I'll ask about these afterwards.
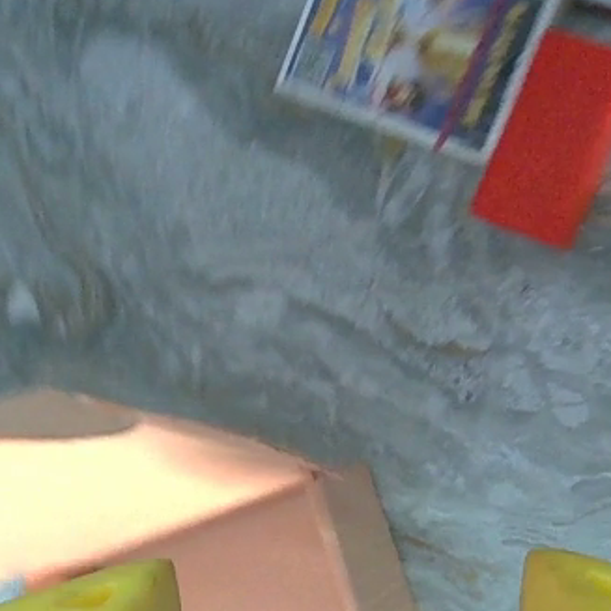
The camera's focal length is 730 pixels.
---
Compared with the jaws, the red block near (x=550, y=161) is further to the right in the image.
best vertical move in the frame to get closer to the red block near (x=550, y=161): up
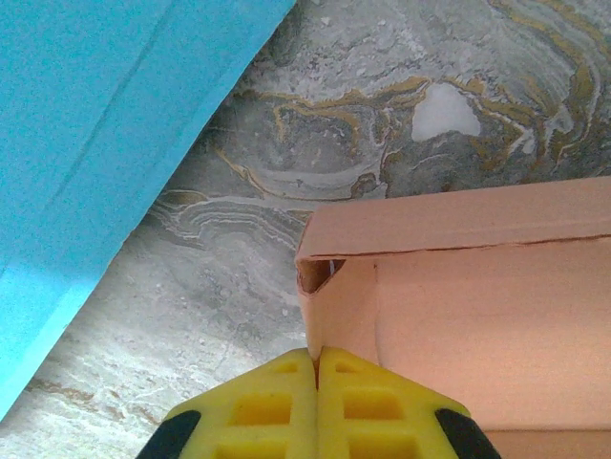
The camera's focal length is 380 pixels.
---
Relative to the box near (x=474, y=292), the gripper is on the left.
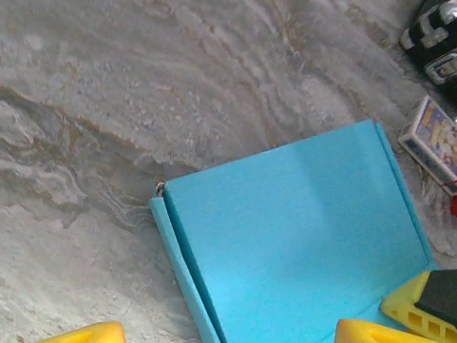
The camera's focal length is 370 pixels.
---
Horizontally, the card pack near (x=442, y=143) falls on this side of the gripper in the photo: right
